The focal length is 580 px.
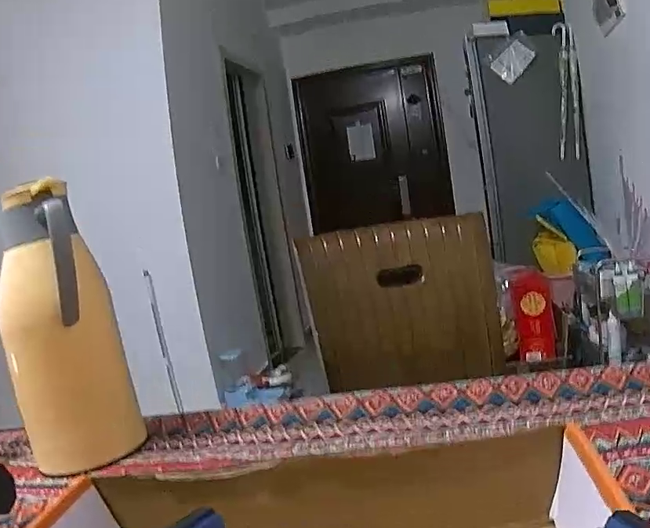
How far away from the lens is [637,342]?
182.2 centimetres

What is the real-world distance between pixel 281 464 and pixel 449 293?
846mm

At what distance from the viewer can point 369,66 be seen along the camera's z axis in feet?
15.261

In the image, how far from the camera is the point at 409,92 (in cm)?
462.0

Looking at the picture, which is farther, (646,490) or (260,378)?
(260,378)

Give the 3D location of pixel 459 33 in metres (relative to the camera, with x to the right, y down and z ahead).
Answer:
(1.007, -1.920, 4.424)

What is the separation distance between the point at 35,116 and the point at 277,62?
2264 millimetres

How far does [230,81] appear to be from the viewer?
368.3 cm

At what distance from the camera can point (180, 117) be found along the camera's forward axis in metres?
2.858

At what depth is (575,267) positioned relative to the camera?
2.134 m

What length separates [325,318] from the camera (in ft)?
3.730

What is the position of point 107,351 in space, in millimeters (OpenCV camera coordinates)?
(-234, 84, 588)

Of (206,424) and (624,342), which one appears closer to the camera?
(206,424)

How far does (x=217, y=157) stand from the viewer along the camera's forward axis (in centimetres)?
328.1

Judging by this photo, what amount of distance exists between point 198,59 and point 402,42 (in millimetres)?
2029

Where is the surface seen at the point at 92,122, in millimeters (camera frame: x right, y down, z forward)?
(-1205, -763, 2795)

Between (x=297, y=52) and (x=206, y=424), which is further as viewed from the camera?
(x=297, y=52)

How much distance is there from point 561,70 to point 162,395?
264.3 centimetres

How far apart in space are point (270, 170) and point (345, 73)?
1.199 meters

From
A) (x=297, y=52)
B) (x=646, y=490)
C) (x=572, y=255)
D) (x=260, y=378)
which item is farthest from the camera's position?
(x=297, y=52)

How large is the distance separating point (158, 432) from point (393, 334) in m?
0.592

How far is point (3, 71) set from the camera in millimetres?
2868

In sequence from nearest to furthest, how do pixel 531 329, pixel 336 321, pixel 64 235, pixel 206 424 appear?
pixel 64 235, pixel 206 424, pixel 336 321, pixel 531 329
